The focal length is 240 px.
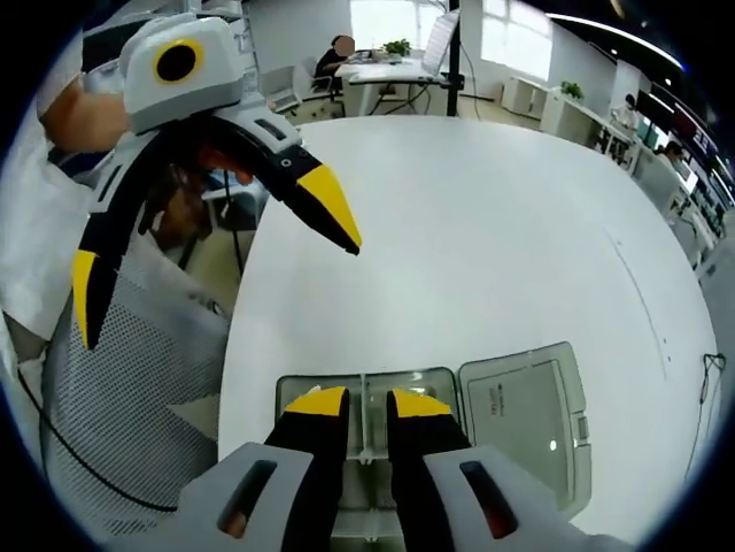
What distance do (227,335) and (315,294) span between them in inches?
4.10

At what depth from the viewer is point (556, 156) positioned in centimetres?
41.2

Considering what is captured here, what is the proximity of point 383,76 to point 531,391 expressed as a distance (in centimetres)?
72.7

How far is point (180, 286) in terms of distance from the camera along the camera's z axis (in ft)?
0.62

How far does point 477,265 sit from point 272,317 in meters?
0.21

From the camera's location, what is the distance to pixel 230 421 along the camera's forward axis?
16.1 cm

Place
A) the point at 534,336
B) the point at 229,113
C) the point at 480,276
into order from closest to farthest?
1. the point at 229,113
2. the point at 534,336
3. the point at 480,276

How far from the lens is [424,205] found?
0.977ft

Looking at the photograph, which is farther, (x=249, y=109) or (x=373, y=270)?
(x=373, y=270)

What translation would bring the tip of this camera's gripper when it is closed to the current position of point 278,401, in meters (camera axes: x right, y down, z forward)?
(-0.061, 0.015, 0.009)

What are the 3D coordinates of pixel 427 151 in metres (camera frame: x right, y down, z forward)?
(0.109, -0.237, 0.389)

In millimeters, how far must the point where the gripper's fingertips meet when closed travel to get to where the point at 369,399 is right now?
49

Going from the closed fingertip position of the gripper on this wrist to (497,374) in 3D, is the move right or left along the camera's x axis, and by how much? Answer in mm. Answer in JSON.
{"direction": "right", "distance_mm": 90}

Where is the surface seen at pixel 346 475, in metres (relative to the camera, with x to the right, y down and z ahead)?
(-0.016, 0.143, 0.137)

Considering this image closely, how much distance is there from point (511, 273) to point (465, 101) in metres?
4.44

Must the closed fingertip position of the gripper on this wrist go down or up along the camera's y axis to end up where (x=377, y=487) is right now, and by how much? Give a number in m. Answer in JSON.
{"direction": "down", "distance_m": 0.088}

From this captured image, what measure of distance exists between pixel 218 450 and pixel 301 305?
164 mm

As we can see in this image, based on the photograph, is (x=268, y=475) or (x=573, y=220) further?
(x=573, y=220)

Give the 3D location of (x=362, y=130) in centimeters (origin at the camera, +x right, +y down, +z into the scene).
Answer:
(-1.3, -33.3, 46.5)

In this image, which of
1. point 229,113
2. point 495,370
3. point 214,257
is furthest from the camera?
point 214,257

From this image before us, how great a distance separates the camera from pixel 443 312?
211 millimetres

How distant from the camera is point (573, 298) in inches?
8.04

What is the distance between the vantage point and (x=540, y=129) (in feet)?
7.93

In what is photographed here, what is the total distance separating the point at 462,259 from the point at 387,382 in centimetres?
15.9

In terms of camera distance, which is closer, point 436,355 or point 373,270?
point 436,355

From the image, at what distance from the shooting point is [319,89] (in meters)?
2.47

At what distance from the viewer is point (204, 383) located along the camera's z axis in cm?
17.7
